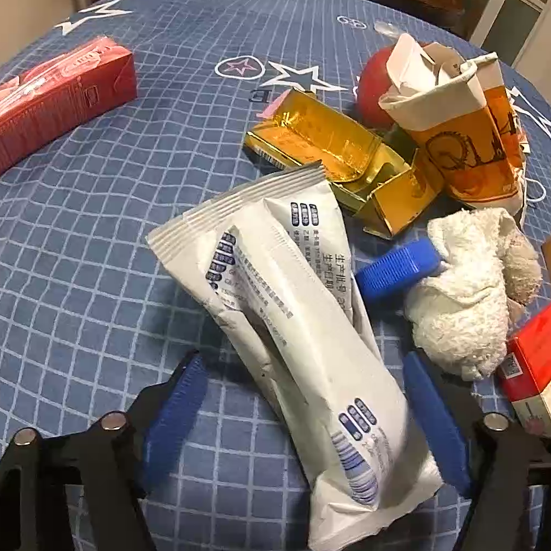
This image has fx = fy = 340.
I need the width of the blue bottle cap at pixel (396, 271).

About 1.6 centimeters across.

Of the white rag at pixel (464, 293) and the orange-printed paper bag at pixel (464, 140), which lies nearer to the camera?

The closer one is the white rag.

What is the true 3D distance from the blue bottle cap at pixel (396, 271) to the torn gold carton at pixel (339, 156)?

About 8.2 centimeters.

I'd like to know which is nearer the camera: the blue checked tabletop at pixel (33, 276) or the red box at pixel (44, 107).

Closer: the blue checked tabletop

Report the depth value at the long white foil wrapper at pixel (300, 326).

Somewhere near 9.2 centimeters.

Compute the norm of the vector from the white rag at pixel (464, 293) to the red box at pixel (44, 107).

~24.9 centimeters

